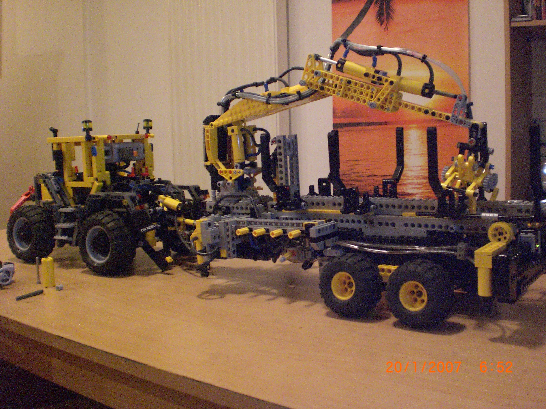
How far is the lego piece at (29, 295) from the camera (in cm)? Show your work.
Endpoints: (15, 299), (43, 290)
True size ~ 3.9 cm
Size in pixels = sqrt((43 - 15)**2 + (299 - 290)**2) = 29 px
Focal length ~ 600 px
Depth = focal length * true size / size in pixels = 600 * 3.9 / 29 = 80.7 cm
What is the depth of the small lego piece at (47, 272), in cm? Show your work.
Endpoints: (46, 257), (49, 288)
True size ~ 4.4 cm
Size in pixels = sqrt((49 - 46)**2 + (288 - 257)**2) = 31 px
Depth = focal length * true size / size in pixels = 600 * 4.4 / 31 = 85.2 cm
